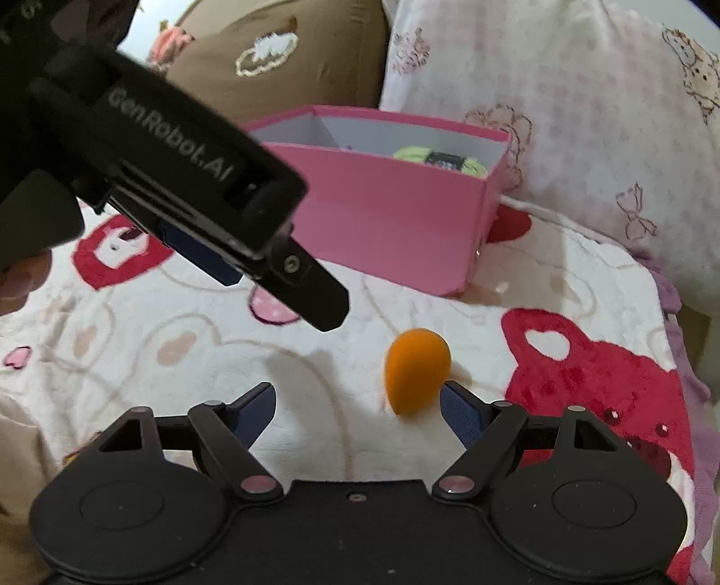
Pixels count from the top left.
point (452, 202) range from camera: 0.214 m
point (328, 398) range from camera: 0.195 m
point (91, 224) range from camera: 0.404 m
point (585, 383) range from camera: 0.193 m
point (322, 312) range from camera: 0.124 m
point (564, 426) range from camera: 0.074 m
